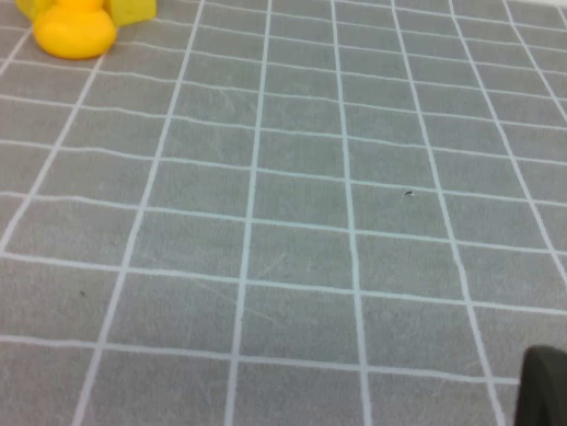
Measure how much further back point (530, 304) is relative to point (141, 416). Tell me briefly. About 6.8 centimeters further away.
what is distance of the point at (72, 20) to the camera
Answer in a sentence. The camera is 40.9 centimeters from the point at (72, 20).
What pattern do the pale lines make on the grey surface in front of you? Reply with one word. Grid
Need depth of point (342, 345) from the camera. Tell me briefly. Looks like 27.1 centimeters.
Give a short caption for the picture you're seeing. Yellow object on a checked grey surface
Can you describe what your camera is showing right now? I see a grey surface crossed by pale grid lines, with part of a bright yellow and orange-yellow object at the top left and a dark shape at the bottom right edge.
